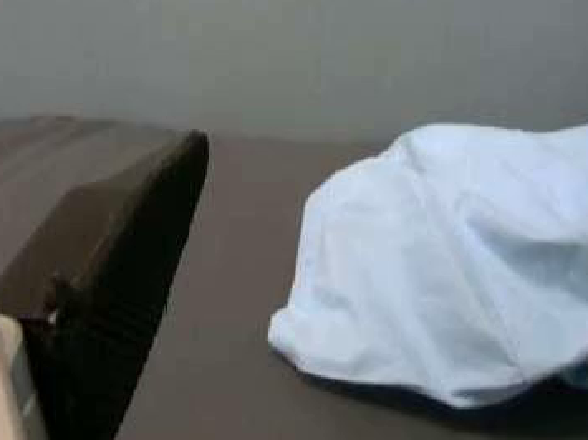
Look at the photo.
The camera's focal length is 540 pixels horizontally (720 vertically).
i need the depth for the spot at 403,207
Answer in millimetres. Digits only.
472
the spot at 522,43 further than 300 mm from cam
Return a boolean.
true
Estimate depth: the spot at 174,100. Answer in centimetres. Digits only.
83.6
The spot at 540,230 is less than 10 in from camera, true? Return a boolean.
false
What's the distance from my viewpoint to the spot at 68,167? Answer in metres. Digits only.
0.709
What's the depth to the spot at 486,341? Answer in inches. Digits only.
15.7
